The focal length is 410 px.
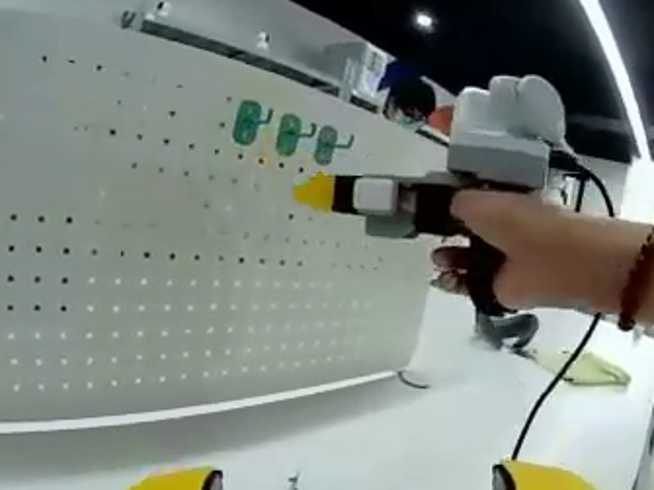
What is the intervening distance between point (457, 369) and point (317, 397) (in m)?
0.324

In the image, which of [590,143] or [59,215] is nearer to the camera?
[59,215]

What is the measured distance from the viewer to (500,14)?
3.012 metres

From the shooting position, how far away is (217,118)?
1.209ft

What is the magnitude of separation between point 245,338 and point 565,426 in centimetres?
50.4

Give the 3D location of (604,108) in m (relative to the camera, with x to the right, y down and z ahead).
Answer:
(3.279, -1.722, 3.954)

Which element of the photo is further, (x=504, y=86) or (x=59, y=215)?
(x=59, y=215)

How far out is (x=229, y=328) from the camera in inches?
16.88

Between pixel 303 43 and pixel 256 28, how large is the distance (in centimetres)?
46.6

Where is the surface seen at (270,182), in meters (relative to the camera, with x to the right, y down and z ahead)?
(-0.059, -0.065, 0.423)

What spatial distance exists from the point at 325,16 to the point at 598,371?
3515 mm

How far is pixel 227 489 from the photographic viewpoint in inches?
12.20

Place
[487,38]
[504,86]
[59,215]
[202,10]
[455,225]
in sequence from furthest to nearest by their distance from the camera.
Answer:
[487,38], [202,10], [59,215], [455,225], [504,86]

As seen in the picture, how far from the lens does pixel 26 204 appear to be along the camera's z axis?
0.272 m

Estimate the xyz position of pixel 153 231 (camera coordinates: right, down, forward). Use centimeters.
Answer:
(-15.8, -1.4, 35.3)

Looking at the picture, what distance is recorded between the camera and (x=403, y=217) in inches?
10.49

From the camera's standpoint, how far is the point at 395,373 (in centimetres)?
65.2

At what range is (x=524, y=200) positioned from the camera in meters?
0.224

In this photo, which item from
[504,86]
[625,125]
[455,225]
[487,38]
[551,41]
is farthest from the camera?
[625,125]

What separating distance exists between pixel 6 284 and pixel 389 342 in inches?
20.53

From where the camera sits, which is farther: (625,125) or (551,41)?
(625,125)

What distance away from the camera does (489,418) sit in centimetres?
53.3

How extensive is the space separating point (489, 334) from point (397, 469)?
59.8 cm
